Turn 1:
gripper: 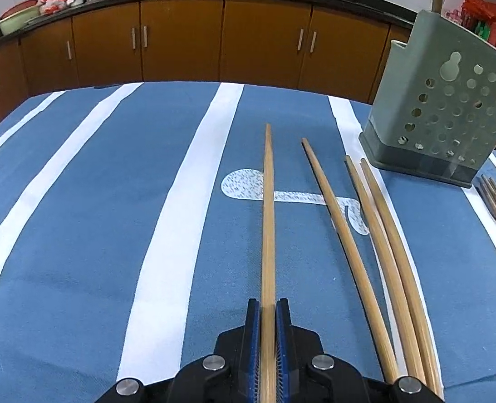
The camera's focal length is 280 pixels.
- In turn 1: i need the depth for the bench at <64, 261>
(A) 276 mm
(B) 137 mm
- (B) 137 mm
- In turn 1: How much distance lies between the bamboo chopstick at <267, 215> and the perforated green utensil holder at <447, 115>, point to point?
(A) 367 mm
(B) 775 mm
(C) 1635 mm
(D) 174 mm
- (D) 174 mm
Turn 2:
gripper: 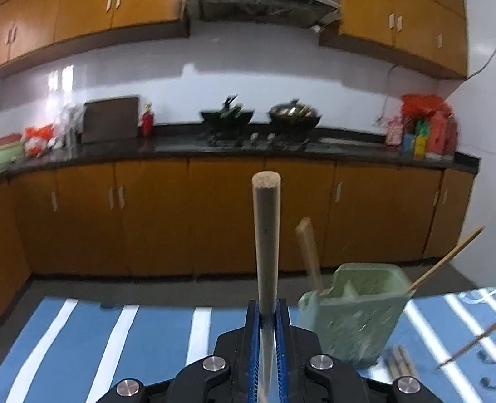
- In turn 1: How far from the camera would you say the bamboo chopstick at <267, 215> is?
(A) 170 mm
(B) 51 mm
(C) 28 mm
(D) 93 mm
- (A) 170 mm
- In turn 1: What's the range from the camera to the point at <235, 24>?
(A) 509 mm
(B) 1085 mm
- (B) 1085 mm
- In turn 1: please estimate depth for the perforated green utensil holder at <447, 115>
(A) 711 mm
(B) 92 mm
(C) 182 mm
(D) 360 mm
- (C) 182 mm
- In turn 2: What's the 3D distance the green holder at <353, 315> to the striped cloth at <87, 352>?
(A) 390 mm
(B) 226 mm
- (A) 390 mm
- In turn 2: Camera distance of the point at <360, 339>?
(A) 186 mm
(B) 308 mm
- (B) 308 mm
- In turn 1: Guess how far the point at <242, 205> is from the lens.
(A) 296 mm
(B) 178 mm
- (B) 178 mm
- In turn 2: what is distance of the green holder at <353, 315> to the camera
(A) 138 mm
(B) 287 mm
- (B) 287 mm
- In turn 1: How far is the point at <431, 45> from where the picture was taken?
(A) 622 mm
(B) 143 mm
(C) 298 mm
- (B) 143 mm
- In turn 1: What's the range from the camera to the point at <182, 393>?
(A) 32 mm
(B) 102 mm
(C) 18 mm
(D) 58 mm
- (D) 58 mm
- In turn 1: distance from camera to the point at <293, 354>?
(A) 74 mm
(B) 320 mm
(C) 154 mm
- (A) 74 mm
